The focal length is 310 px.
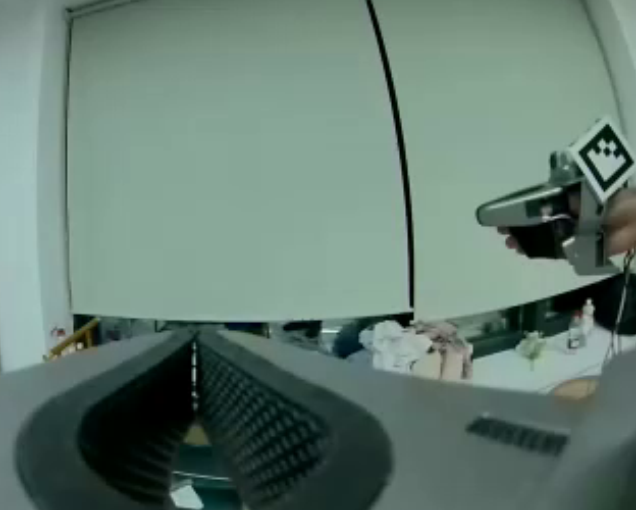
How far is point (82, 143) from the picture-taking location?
123.5 centimetres

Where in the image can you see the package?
(184, 494)

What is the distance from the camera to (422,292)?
1.660 metres

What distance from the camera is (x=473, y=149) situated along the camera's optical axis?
161.2cm

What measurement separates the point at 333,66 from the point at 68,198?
160.7 centimetres

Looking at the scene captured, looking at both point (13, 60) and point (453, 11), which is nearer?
point (13, 60)

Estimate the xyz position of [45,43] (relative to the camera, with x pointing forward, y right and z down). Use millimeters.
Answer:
(937, -1382, -1113)

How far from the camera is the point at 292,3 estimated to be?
1336 millimetres

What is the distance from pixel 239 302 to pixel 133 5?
1806 millimetres

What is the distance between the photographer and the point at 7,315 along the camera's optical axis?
1114 millimetres

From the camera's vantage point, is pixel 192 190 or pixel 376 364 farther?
pixel 376 364

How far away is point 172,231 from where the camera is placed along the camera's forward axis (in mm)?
1396

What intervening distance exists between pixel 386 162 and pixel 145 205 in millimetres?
1221

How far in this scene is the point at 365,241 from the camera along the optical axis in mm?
1567

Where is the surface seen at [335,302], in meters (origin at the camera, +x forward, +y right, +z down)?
(1.583, 0.086, 0.231)

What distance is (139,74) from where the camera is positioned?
48.74 inches

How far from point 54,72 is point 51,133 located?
37.6 cm
